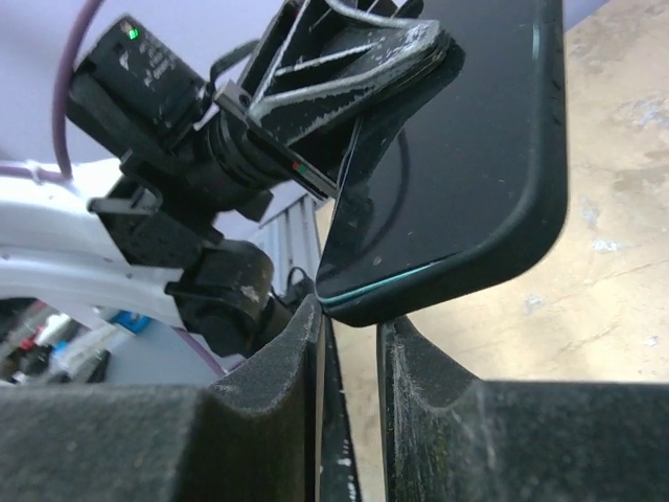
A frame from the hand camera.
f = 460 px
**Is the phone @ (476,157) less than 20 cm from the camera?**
Yes

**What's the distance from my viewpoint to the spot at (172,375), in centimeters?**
Approx. 60.3 cm

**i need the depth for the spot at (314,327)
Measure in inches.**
Approx. 4.4 in

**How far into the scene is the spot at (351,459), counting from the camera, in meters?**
Approx. 0.356 m

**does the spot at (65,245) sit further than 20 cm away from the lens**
Yes

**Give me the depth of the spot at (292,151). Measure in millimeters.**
Approx. 196 mm

